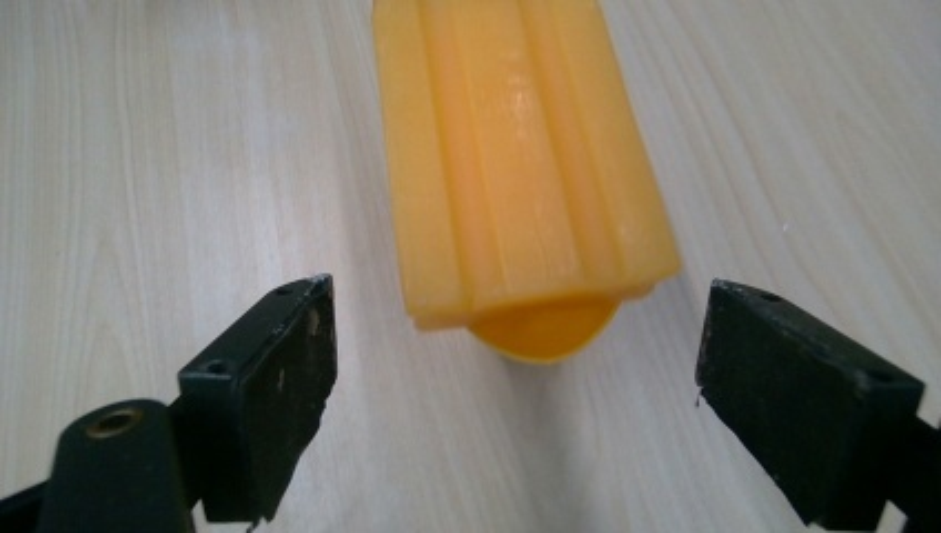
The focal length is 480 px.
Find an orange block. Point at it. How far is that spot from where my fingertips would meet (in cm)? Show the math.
Where the fingertips would meet: at (507, 294), depth ≈ 11.2 cm
Orange block: at (533, 238), depth ≈ 12.4 cm
Ahead = object depth − fingertip depth = 12.4 − 11.2 = 1.2 cm
Right of the fingertips ≈ 0.8 cm
Down from the fingertips ≈ -1.4 cm
Total distance = √(ahead² + right² + down²) = √(1.2² + 0.8² + (-1.4)²) = 2.0 cm
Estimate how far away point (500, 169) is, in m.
0.130
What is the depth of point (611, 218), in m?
0.126
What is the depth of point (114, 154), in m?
0.235
